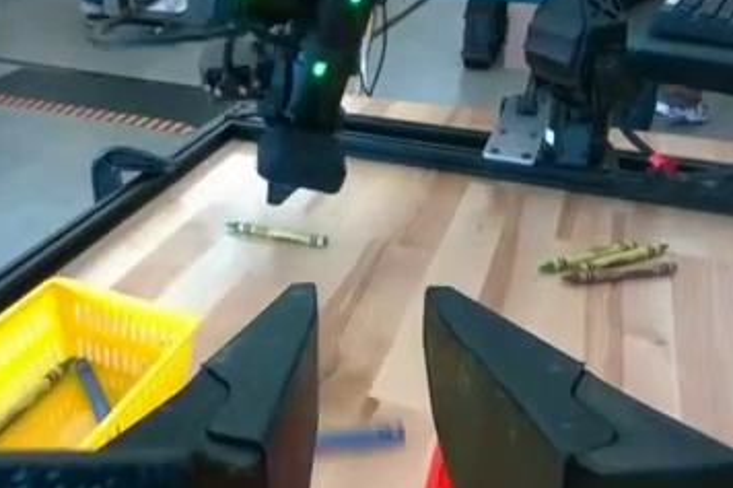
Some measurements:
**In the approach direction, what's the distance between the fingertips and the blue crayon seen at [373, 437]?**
0.209 m

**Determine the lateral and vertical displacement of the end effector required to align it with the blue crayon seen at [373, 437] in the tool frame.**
right 0.023 m / down 0.198 m

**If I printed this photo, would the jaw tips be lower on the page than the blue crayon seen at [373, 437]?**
no

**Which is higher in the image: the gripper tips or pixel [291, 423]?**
the gripper tips

